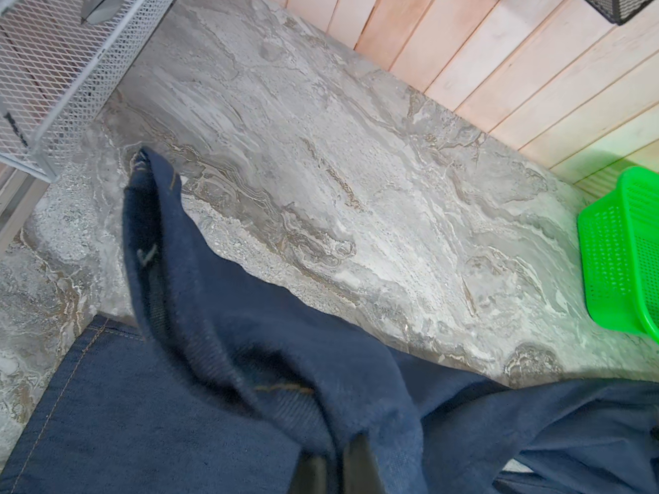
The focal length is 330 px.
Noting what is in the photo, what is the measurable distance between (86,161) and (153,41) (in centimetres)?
16.9

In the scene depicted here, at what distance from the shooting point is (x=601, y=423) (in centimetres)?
45.9

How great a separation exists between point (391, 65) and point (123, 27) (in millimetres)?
430

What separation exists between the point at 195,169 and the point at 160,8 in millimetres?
160

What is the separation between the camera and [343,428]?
0.293ft

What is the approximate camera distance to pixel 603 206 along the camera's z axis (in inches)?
21.11

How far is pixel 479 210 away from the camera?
20.60 inches

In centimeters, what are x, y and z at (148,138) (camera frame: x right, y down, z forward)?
(-20.6, -11.6, 38.4)

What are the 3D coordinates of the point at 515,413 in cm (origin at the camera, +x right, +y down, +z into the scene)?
(22.5, 18.9, 40.2)

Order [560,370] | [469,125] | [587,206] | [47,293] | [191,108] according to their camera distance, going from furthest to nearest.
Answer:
[587,206] > [469,125] > [560,370] > [191,108] > [47,293]

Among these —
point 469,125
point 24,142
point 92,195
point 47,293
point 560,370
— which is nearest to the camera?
point 24,142

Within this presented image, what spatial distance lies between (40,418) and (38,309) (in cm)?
8.9

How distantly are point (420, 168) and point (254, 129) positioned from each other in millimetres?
246

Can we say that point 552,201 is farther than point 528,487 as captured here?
Yes

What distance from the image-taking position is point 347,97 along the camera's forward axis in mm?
492

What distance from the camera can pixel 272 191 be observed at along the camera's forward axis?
417mm

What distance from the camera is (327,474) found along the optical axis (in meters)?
0.08

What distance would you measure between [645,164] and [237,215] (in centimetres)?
68.6

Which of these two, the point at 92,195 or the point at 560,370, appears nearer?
the point at 92,195

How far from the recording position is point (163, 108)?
1.309ft

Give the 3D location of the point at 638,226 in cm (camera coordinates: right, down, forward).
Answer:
(58.7, -3.6, 63.0)

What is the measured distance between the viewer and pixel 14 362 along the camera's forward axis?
11.71 inches

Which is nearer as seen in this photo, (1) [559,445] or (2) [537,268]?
(1) [559,445]
